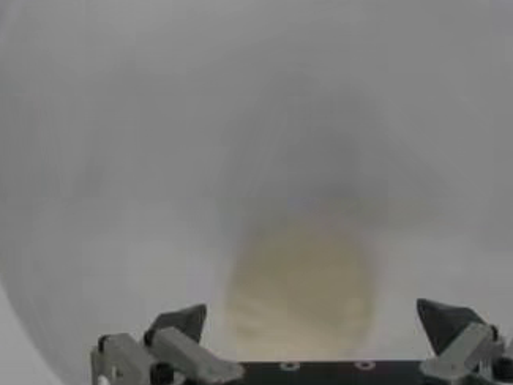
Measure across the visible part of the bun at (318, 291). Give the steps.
Actual span ≈ 8.3 cm
Opposite edges: (228, 291), (374, 291)
Span in pixels = 374 − 228 = 146 px
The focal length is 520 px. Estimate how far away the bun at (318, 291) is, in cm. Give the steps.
Depth = focal length × actual span / span in pixels = 520 × 8.3 / 146 = 29.6 cm
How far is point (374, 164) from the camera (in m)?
0.288
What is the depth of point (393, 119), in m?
0.287
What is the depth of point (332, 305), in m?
0.292
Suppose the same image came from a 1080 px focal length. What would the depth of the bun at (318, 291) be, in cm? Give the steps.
Depth = focal length × actual span / span in pixels = 1080 × 8.3 / 146 = 61.4 cm
